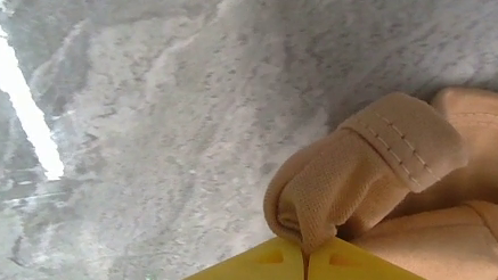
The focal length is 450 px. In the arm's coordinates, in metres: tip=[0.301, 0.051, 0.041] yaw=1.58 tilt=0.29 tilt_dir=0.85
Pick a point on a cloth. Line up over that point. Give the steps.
Cloth: pixel (353, 179)
Spot straight below the gripper: (278, 164)
Error right in the image ≈ 0.012 m
Error up in the image ≈ 0.015 m (measured parallel to the ground, though from here the point appears below the landing spot)
Image right, in the arm's axes = (cos(yaw), sin(yaw)) = (cos(1.58), sin(1.58)) = (-0.009, 1.000)
Image up, in the arm's axes = (-sin(yaw), cos(yaw)) = (-1.000, -0.009)
Move = error right × image right + error up × image up = 0.012 × (-0.009, 1.000) + 0.015 × (-1.000, -0.009) = (-0.015, 0.012) m
Goal = tip + move = (0.301, 0.051) + (-0.015, 0.012) = (0.286, 0.063) m
Distance to move = √((-0.015)² + 0.012²) = 0.019 m
Lined up already (within 0.02 m)? 0.019 < 0.02, so yes
